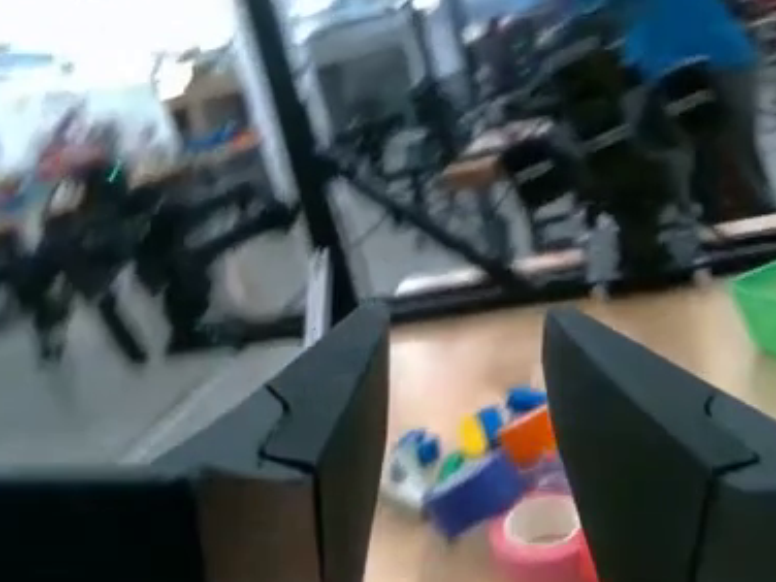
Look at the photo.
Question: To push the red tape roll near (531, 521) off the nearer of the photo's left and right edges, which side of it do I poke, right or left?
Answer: left

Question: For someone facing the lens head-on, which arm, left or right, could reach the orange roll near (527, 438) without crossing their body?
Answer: left

